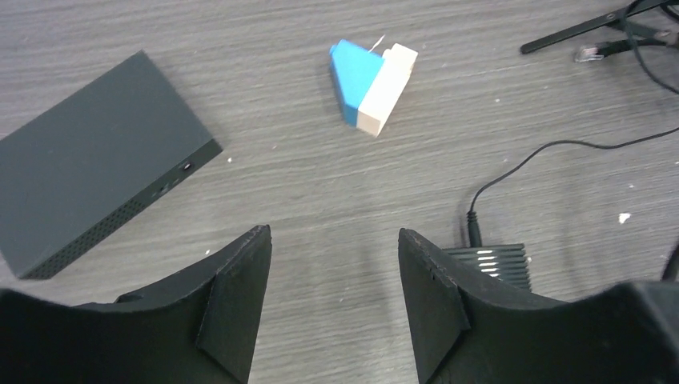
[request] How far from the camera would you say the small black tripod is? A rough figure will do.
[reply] 266 mm
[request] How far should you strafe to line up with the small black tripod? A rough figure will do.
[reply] 249 mm right
